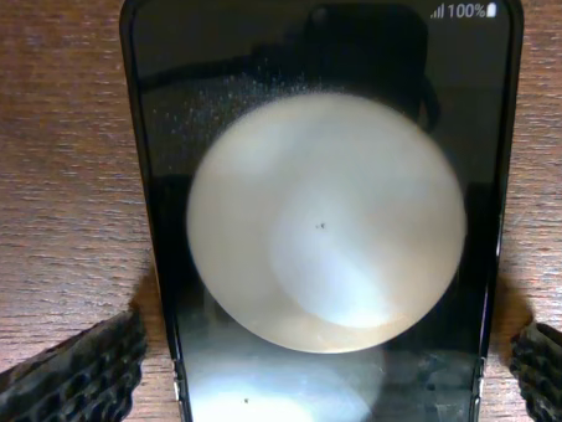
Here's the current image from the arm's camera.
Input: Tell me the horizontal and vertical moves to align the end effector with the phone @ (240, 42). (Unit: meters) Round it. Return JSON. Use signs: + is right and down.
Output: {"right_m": -0.02, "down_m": -0.07}
